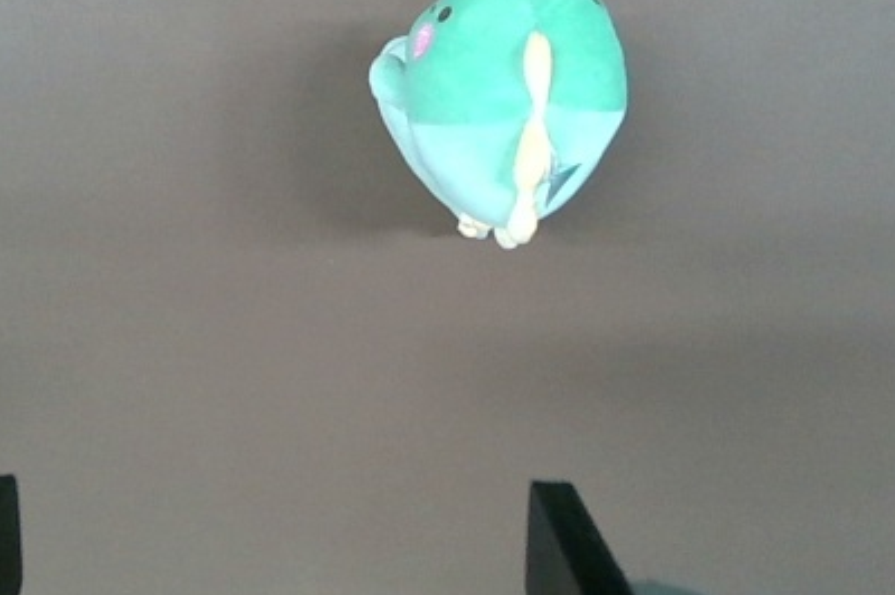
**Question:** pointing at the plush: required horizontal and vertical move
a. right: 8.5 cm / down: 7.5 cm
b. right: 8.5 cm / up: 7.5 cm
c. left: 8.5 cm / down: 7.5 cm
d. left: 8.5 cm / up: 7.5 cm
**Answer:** b. right: 8.5 cm / up: 7.5 cm

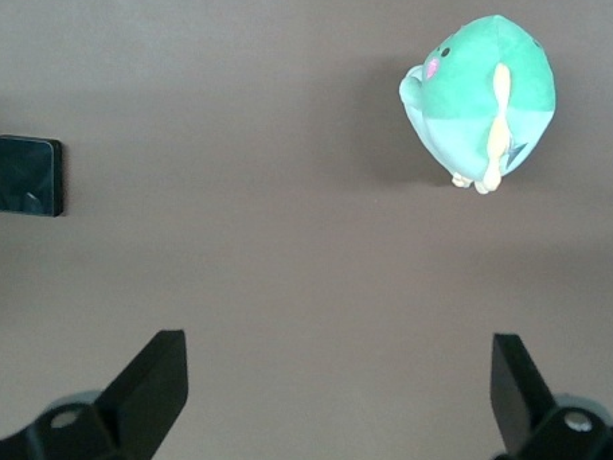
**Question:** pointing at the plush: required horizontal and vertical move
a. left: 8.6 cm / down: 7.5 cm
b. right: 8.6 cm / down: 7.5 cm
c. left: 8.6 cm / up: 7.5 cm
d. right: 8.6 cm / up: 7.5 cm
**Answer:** d. right: 8.6 cm / up: 7.5 cm

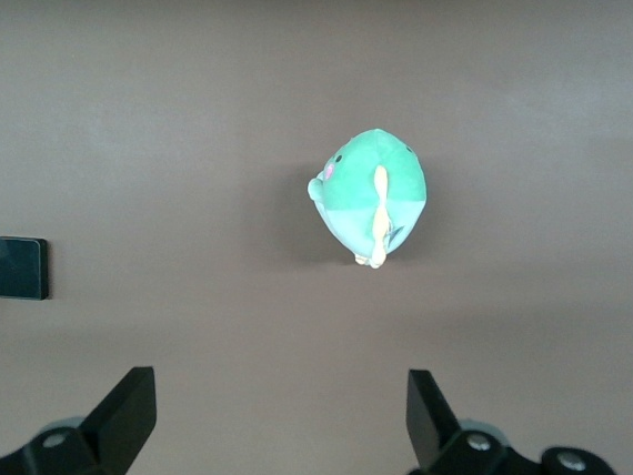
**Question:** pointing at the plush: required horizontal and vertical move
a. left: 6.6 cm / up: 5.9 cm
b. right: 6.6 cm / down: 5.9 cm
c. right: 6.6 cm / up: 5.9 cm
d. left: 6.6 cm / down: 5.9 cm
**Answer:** c. right: 6.6 cm / up: 5.9 cm

